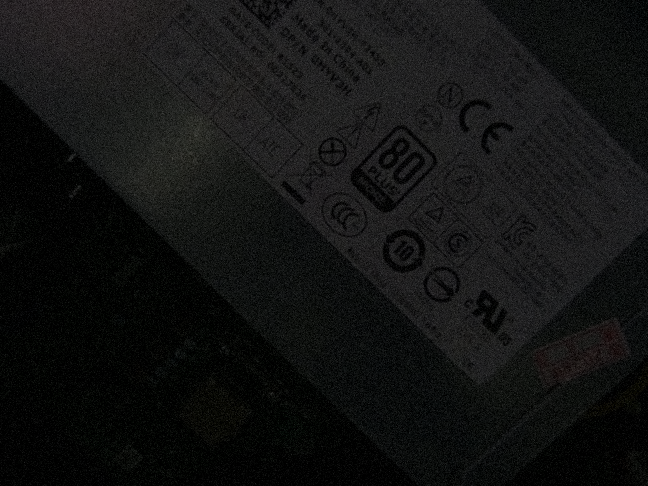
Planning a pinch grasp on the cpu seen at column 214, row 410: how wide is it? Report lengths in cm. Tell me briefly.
About 3.3 cm.

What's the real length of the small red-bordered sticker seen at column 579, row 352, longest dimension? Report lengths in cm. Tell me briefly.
1.5 cm.

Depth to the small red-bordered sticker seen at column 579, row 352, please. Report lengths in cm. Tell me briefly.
Roughly 6.5 cm.

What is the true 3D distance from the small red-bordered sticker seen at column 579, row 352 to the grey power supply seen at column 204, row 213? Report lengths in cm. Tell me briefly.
The distance is about 6.6 cm.

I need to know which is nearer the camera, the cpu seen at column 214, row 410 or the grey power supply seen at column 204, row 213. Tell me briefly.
That's the grey power supply.

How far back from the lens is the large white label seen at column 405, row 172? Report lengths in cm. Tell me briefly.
I'd estimate 6.3 cm.

